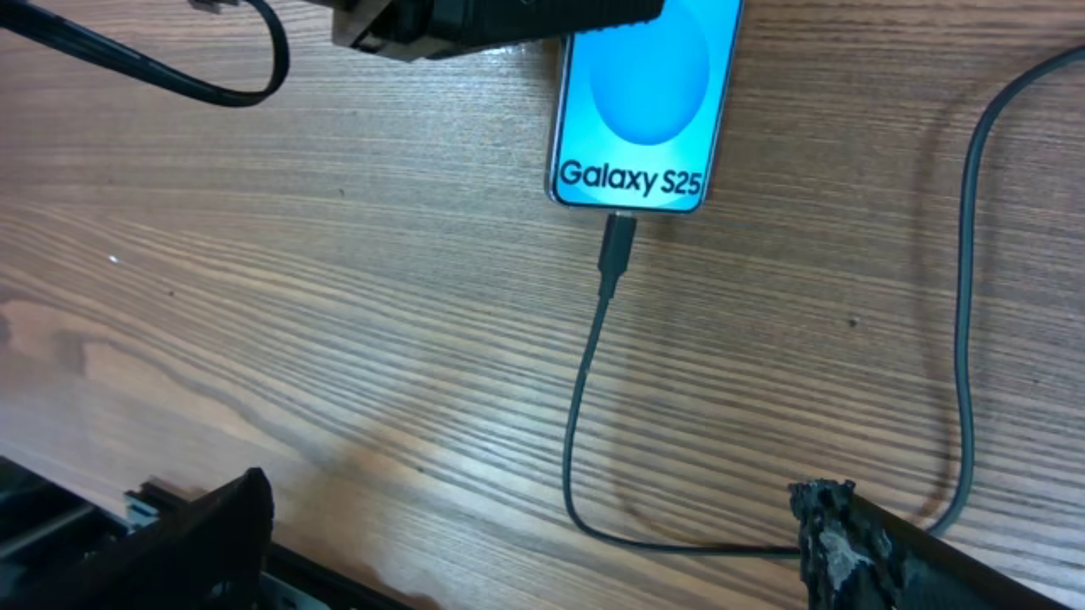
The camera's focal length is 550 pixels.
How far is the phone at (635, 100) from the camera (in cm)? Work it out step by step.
Real span ≈ 5.7 cm
Endpoints: (562, 91), (720, 112)
Span in the image = √((720 − 562)² + (112 − 91)²) = 159 px
Depth = focal length × real span ÷ span in the image = 550 × 5.7 ÷ 159 = 19.7 cm
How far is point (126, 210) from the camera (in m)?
0.391
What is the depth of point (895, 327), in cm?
21.4
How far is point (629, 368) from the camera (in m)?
0.263
